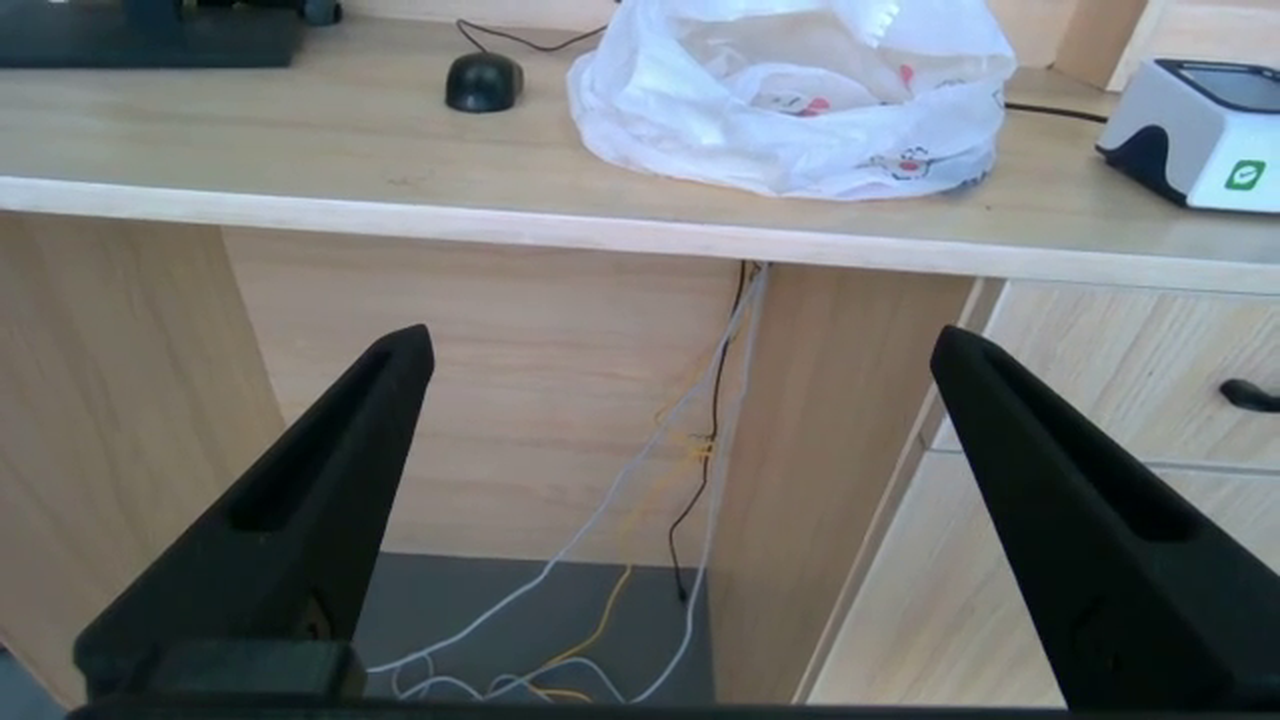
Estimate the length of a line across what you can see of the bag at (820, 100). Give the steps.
True size: about 29.0 cm
Endpoints: (571, 100), (1003, 100)
Apparent size = 1003 - 571 = 432 px
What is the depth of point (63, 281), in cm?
62.5
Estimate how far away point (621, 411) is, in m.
1.010
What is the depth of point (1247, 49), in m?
0.613
